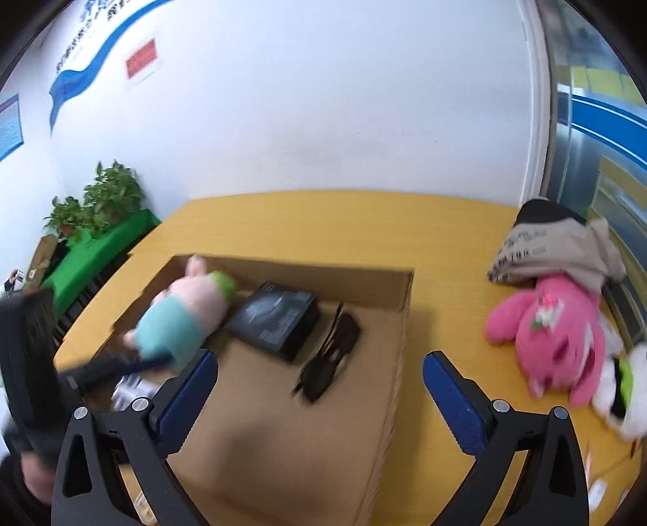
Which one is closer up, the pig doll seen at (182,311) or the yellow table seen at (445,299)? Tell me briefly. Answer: The pig doll, it seems.
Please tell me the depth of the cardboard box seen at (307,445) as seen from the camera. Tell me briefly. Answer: About 23.9 cm from the camera.
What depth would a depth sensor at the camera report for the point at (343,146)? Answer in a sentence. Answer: The depth is 67.6 cm.
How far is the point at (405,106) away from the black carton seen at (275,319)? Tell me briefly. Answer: Close to 64.7 cm.
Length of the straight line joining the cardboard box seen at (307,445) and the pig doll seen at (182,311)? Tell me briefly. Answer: Roughly 24.0 cm.
